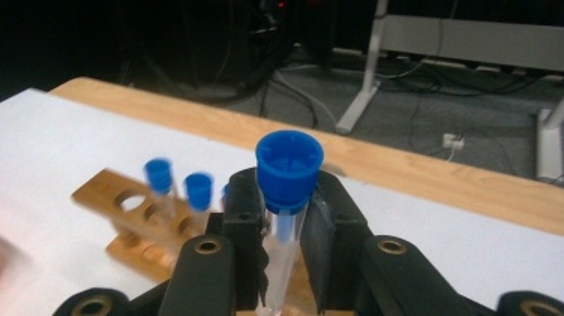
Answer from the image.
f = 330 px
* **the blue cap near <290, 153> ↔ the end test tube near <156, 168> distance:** 13.8 centimetres
